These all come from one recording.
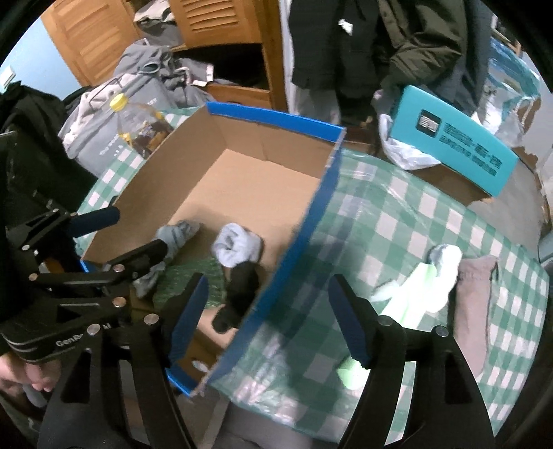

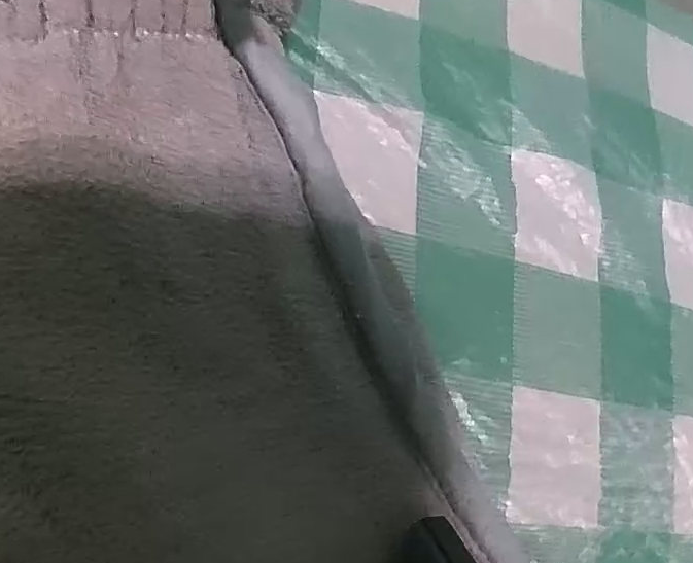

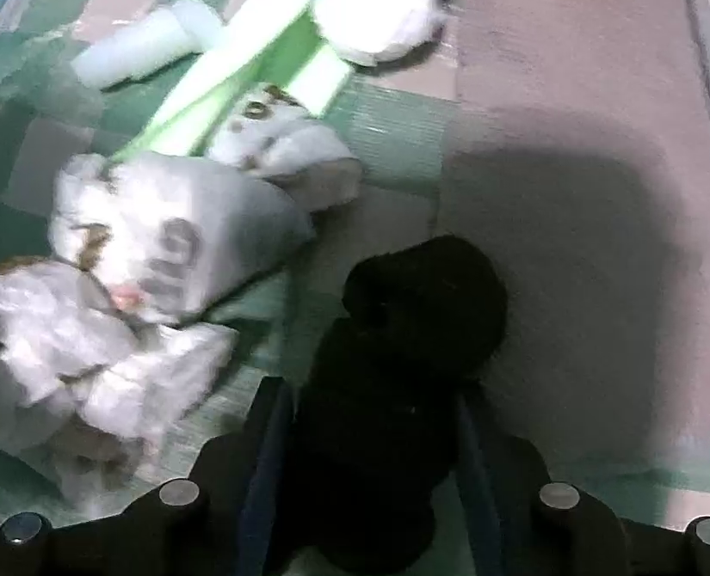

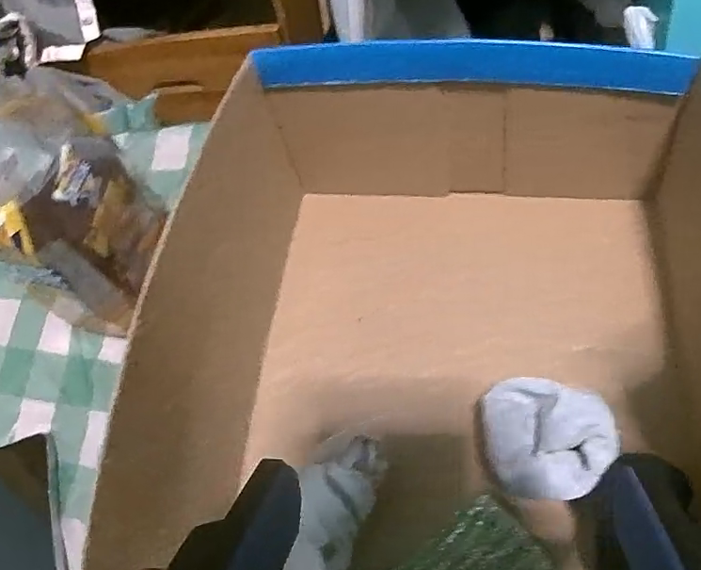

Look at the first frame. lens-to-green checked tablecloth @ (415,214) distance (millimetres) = 266
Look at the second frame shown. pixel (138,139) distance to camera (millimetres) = 98
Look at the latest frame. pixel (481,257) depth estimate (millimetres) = 312
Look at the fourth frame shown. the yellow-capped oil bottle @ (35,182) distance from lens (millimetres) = 223
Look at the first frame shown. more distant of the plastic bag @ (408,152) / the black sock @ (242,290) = plastic bag
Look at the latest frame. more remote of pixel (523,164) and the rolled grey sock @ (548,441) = pixel (523,164)
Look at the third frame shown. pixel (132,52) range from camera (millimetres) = 157
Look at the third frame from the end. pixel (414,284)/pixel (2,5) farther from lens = pixel (414,284)
